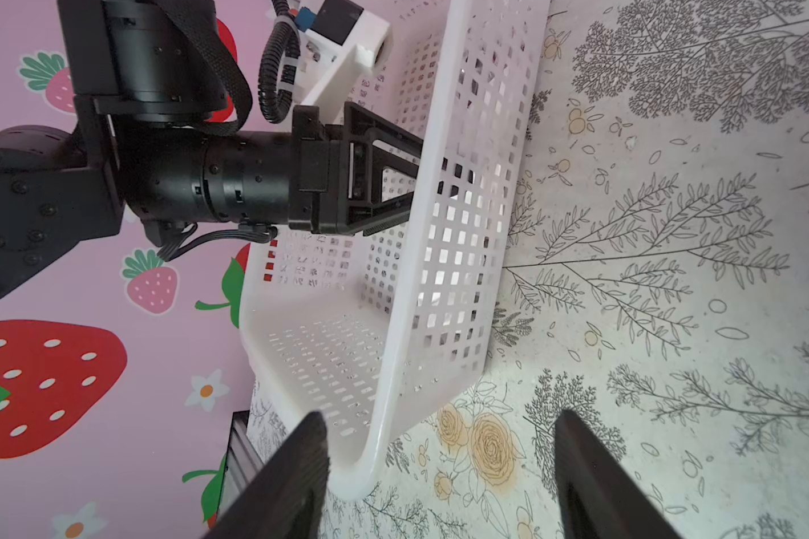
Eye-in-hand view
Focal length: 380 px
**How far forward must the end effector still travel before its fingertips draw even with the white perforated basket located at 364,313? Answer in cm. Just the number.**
23.4

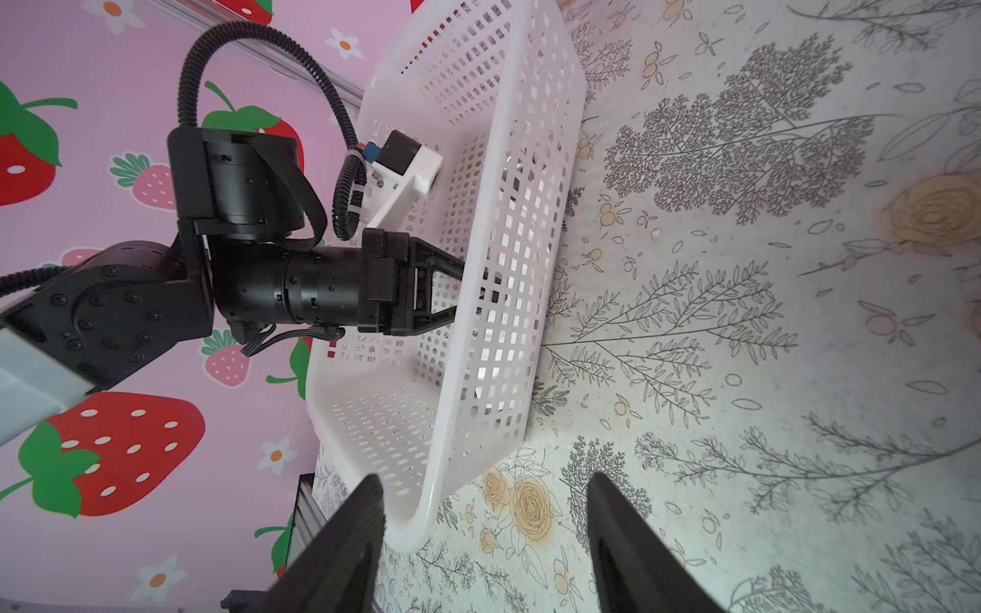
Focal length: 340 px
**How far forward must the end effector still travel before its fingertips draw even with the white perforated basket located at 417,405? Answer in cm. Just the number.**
19.8

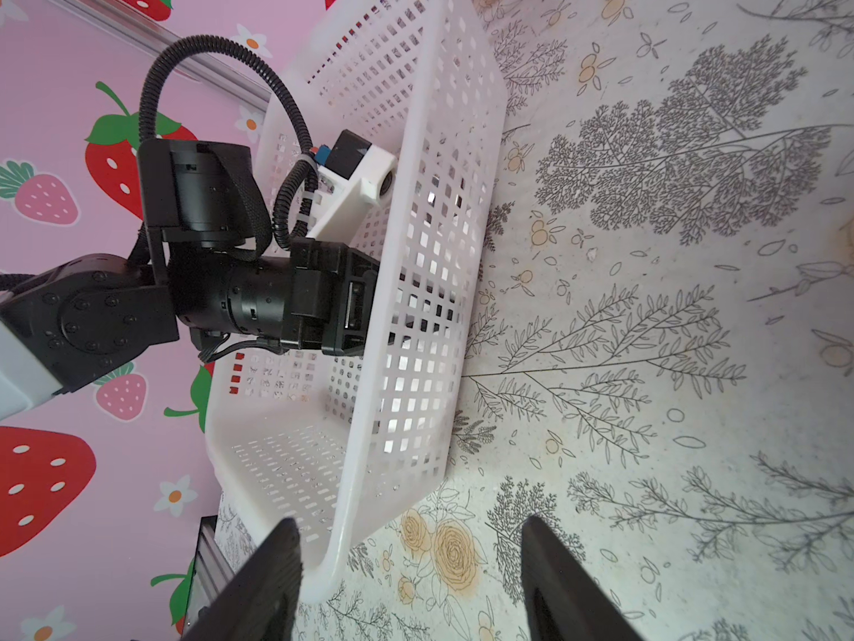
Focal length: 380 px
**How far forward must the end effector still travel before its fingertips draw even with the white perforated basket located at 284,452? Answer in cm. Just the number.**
18.4

